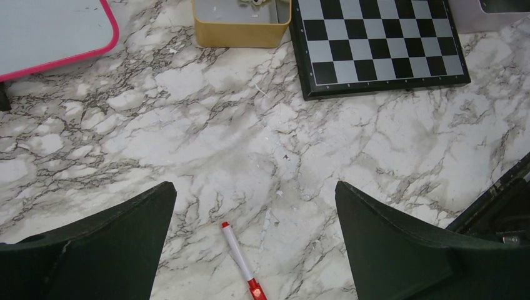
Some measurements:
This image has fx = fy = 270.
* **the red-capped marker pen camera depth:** 305mm.
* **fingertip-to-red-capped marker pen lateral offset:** 9mm to the left.
